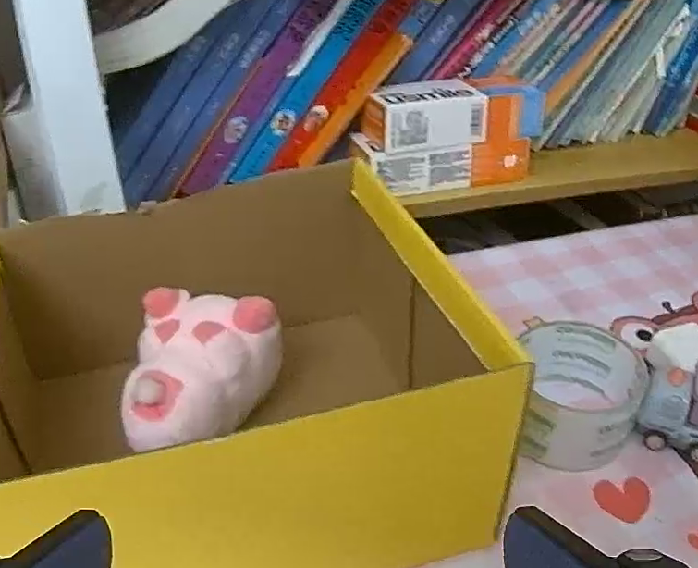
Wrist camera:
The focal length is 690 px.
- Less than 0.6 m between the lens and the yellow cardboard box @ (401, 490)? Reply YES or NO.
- YES.
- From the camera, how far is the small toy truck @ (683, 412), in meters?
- Depth: 0.355 m.
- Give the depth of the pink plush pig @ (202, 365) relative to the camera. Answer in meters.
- 0.345 m or so.
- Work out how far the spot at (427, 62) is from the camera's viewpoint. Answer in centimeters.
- It's roughly 55.9 cm from the lens.
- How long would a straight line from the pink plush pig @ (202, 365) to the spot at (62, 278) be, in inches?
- About 4.8 in, straight-line.
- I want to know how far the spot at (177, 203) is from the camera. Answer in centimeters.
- Roughly 40.0 cm from the viewpoint.
